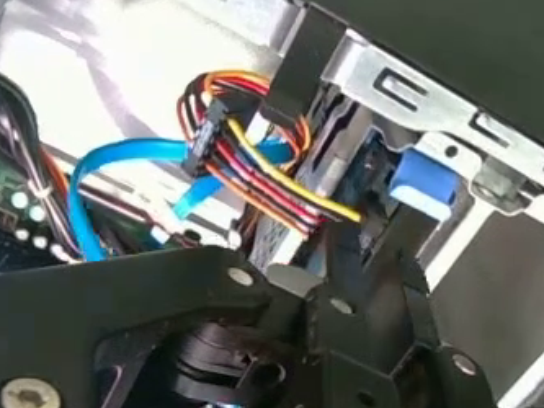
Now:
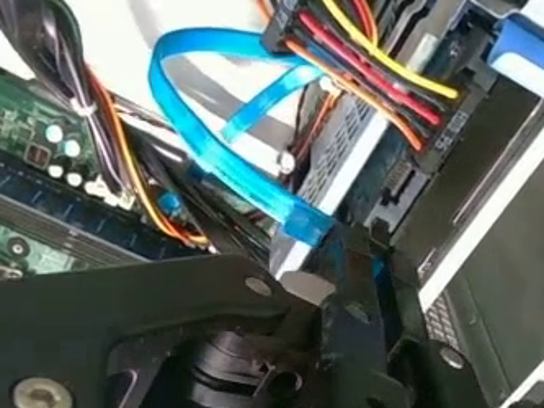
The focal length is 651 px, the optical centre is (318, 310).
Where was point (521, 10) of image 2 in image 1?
[416, 146]
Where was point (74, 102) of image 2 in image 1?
[30, 183]
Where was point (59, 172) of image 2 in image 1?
[25, 235]
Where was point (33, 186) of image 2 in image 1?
[0, 250]
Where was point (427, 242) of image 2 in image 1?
hidden
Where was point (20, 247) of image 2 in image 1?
out of view
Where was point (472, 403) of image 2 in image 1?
on the gripper
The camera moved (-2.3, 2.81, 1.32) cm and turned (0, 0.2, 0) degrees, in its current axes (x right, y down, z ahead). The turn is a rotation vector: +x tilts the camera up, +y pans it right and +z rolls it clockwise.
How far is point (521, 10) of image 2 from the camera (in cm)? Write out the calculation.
Same point in image 1: (416, 146)
Lens distortion: small
With the camera's turn undone = (416, 146) rotated by (0, -0.2, 0) degrees = (414, 146)
Shift in y = 146 − 10 = 136 px
Pixels from centre = 146 − 310 = -164 px
Depth = (focal length × move down − pixels from centre × move ahead) ÷ shift = (651 × 2.81 − (-164) × 1.32) ÷ 136 = (1829.31 − (-216.48)) ÷ 136 = 2045.79 ÷ 136 = 15.0 cm
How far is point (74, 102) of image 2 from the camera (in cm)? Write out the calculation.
Same point in image 1: (30, 183)
Lens distortion: small
With the camera's turn undone = (30, 183) rotated by (0, -0.2, 0) degrees = (27, 183)
Shift in y = 183 − 102 = 81 px
Pixels from centre = 183 − 310 = -127 px
Depth = (focal length × move down − pixels from centre × move ahead) ÷ shift = (651 × 2.81 − (-127) × 1.32) ÷ 81 = (1829.31 − (-167.64)) ÷ 81 = 1996.95 ÷ 81 = 24.7 cm
